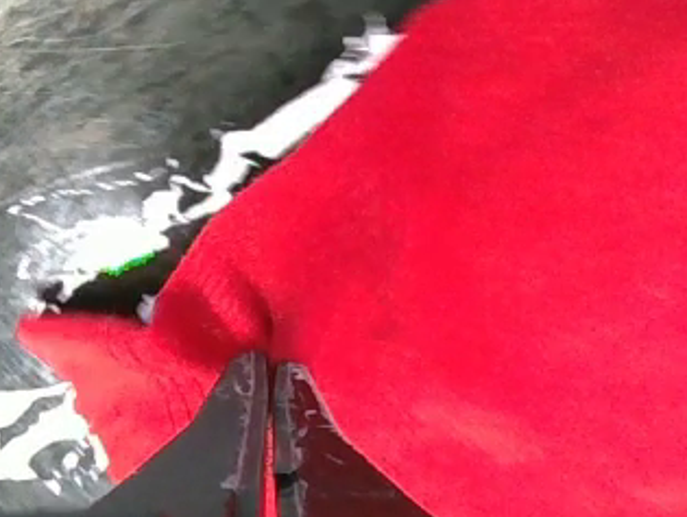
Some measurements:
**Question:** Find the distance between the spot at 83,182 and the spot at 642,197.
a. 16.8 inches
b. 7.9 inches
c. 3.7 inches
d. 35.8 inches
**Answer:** c

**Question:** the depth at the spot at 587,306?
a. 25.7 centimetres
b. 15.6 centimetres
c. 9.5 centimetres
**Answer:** b

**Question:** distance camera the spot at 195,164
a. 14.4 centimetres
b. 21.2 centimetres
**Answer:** a

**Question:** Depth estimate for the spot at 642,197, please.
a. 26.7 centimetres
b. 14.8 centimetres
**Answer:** b

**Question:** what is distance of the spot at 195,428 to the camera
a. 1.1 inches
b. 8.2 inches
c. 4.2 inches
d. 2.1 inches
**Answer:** c

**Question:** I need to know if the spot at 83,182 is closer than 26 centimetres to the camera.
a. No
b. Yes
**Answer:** b

